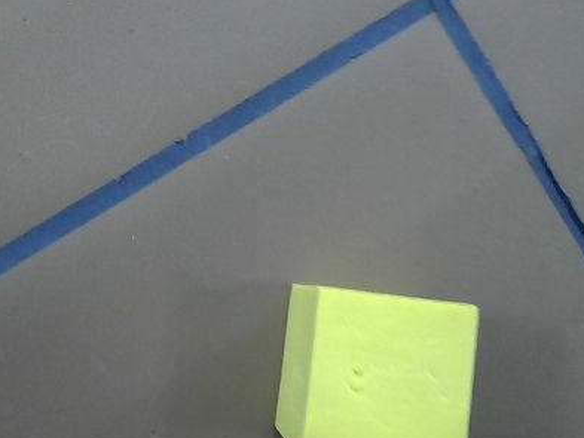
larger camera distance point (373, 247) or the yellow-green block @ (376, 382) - Point (373, 247)
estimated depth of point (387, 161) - 31.1 cm
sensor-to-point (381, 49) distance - 31.5 cm
